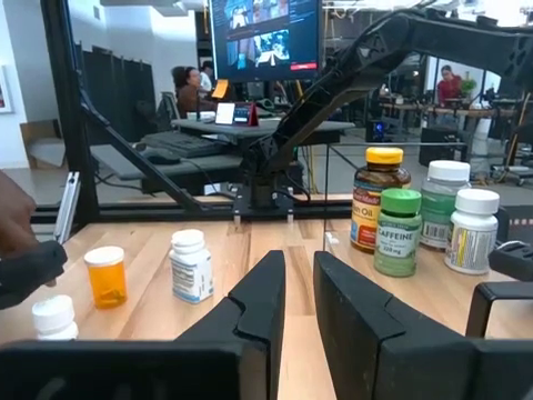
### Is the white cap seen at column 476, row 200 neither right of the centre nor in the exact middle of the photo?
no

### Which side of the white cap seen at column 476, row 200, left or right from the camera's view, can a gripper come in from sideways with no risk of bumping the white-cap bottle seen at column 52, row 311?
right

### If only the right half of the picture were blacked out, would the white-cap bottle seen at column 52, row 311 be mostly blacked out too?
no

